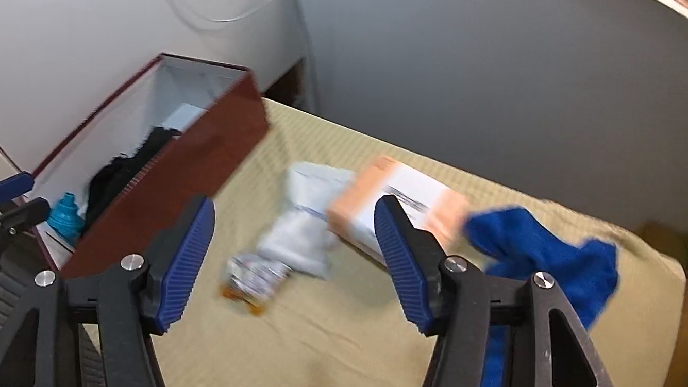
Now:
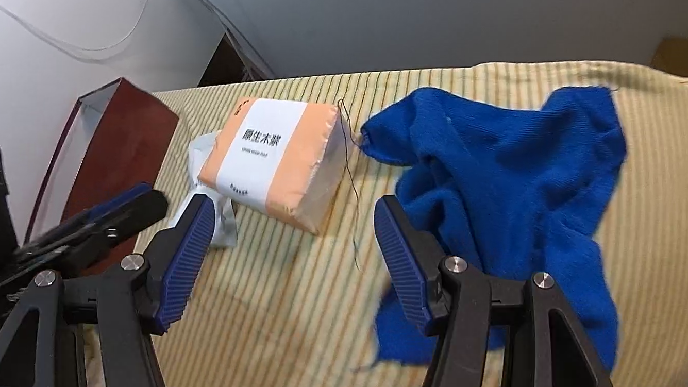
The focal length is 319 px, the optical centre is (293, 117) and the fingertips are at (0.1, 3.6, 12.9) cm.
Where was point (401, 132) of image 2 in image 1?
[498, 233]
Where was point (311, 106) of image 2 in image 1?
[449, 190]
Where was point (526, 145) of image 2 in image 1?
[566, 267]
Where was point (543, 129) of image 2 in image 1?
[577, 260]
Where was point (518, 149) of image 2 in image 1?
[561, 268]
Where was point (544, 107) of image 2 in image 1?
[579, 246]
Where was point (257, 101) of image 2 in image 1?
[401, 165]
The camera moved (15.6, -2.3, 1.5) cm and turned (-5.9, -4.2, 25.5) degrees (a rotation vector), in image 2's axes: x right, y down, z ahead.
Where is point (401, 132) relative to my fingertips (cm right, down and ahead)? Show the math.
In image 1: (498, 233)
Lens distortion: too large to triangulate
Depth by eye ≈ 21.2 cm
Right of the camera ≈ 7.5 cm
Down from the camera ≈ 1.1 cm
From the fingertips = (right, down, depth) - fingertips = (7.5, 1.1, 21.2) - (0.1, 3.6, 12.9) = (7.4, -2.5, 8.3) cm
If I closed now, would that point be between the fingertips? no
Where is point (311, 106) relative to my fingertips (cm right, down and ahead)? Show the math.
In image 1: (449, 190)
Lens distortion: too large to triangulate
Depth by eye ≈ 23.2 cm
Right of the camera = (x - centre x) × depth / focal length = (311 - 293) × 23.2 / 319 = 1.3 cm
Down from the camera = (y - centre y) × depth / focal length = (106 - 117) × 23.2 / 319 = -0.8 cm
From the fingertips = (right, down, depth) - fingertips = (1.3, -0.8, 23.2) - (0.1, 3.6, 12.9) = (1.2, -4.4, 10.3) cm
If I closed now, would that point be between the fingertips? no
